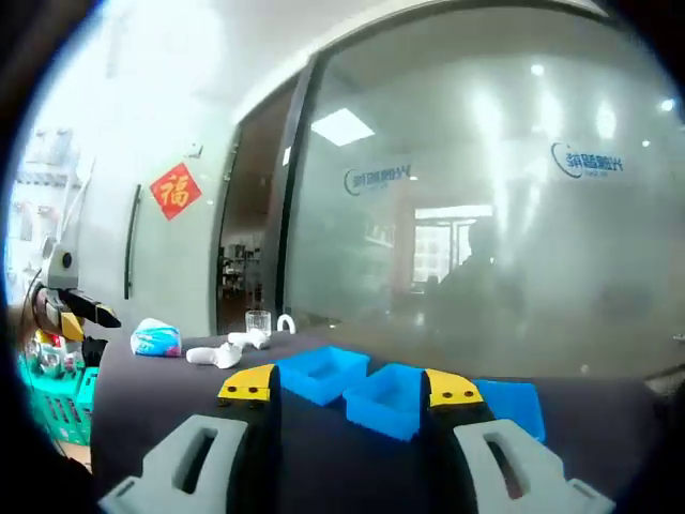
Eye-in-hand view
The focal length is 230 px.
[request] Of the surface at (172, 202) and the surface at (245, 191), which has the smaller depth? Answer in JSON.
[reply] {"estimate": "surface at (172, 202)"}
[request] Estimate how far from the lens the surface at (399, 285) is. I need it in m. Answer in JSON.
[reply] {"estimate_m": 0.61}
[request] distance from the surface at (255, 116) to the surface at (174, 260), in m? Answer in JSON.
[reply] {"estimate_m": 1.28}
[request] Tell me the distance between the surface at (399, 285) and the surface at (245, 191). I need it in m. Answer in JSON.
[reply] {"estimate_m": 1.53}
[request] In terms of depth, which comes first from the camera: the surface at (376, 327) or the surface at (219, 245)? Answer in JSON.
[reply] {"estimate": "surface at (376, 327)"}
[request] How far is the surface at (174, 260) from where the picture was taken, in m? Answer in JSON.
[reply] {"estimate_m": 1.24}
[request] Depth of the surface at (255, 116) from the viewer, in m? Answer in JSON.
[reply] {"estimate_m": 1.42}
